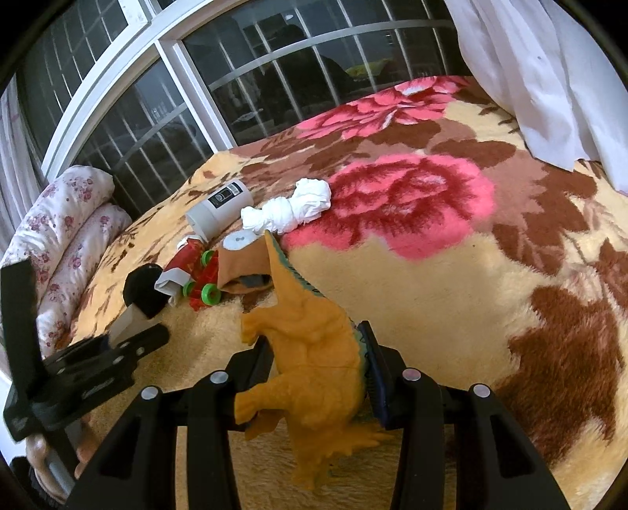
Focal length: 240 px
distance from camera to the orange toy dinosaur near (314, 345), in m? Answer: 0.095 meters
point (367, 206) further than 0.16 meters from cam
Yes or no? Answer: yes
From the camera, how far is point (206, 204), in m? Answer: 0.253 meters
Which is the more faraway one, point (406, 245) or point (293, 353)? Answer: point (406, 245)
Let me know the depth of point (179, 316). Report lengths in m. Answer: 0.215 meters
